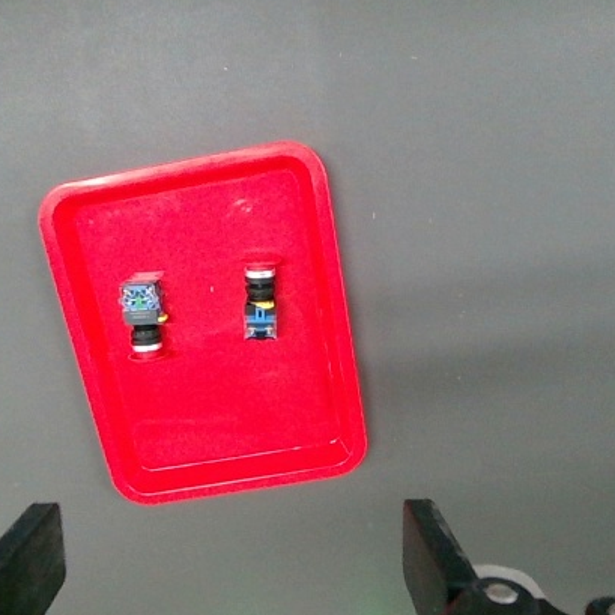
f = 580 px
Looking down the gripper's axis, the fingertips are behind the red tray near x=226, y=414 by forty-four centimetres.
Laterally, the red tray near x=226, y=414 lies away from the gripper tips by four centimetres left.
